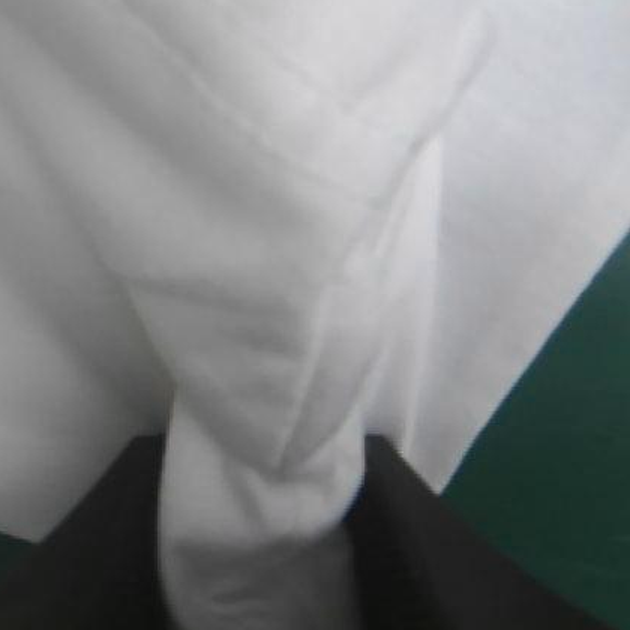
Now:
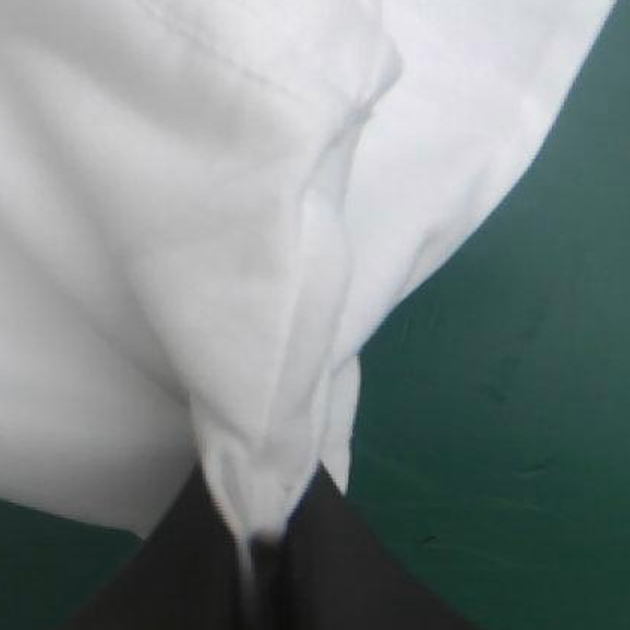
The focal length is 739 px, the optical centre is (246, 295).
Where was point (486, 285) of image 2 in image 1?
[610, 310]
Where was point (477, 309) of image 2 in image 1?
[593, 342]
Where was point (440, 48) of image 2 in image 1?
out of view
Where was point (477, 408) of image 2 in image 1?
[577, 469]
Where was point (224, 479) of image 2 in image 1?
on the gripper
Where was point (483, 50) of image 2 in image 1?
out of view
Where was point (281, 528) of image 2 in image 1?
on the gripper
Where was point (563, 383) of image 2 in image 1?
out of view
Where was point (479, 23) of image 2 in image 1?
out of view
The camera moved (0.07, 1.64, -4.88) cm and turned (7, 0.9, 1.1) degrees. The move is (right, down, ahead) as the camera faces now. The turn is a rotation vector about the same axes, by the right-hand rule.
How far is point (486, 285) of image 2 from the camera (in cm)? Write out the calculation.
Same point in image 1: (610, 310)
Lens distortion: small
With the camera's turn undone = (610, 310) rotated by (-7, -0.9, -1.1) degrees = (600, 394)
Parallax in x = 600 - 486 = 114 px
Pixels from centre = 600 - 246 = 354 px
Depth = (focal length × move right - pixels from centre × move ahead) / parallax = (739 × 0.07 - 354 × (-4.88)) / 114 = (51.73 - (-1727.52)) / 114 = 1779.25 / 114 = 15.6 cm
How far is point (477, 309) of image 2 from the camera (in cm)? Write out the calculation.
Same point in image 1: (593, 342)
Lens distortion: small
With the camera's turn undone = (593, 342) rotated by (-7, -0.9, -1.1) degrees = (586, 426)
Parallax in y = 426 - 309 = 117 px
Pixels from centre = 426 - 295 = 131 px
Depth = (focal length × move down - pixels from centre × move ahead) / parallax = (739 × 1.64 - 131 × (-4.88)) / 117 = (1211.96 - (-639.28)) / 117 = 1851.24 / 117 = 15.8 cm
